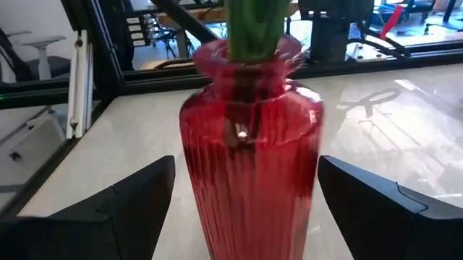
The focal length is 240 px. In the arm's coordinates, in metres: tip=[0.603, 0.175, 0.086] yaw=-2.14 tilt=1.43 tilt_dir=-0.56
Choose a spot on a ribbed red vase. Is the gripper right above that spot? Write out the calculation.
Ribbed red vase: at (249, 151)
Where the gripper would land: below the image
Offset right in the image ~ -0.002 m
Offset up in the image ~ -0.028 m (as if seen from straight overhead; perspective puts the point's pixel above the landing spot)
Image right, in the arm's axes = (cos(yaw), sin(yaw)) = (cos(-2.14), sin(-2.14)) = (-0.539, -0.842)
Image up, in the arm's axes = (-sin(yaw), cos(yaw)) = (0.842, -0.539)
Move = offset right * image right + offset up * image up = -0.002 * (-0.539, -0.842) + (-0.028) * (0.842, -0.539) = (-0.022, 0.017) m
Target = tip + move = (0.603, 0.175) + (-0.022, 0.017) = (0.581, 0.192) m
Distance to move = sqrt((-0.022)**2 + 0.017**2) = 0.028 m
Lined up (within 0.02 m)? 0.028 >= 0.02, so no
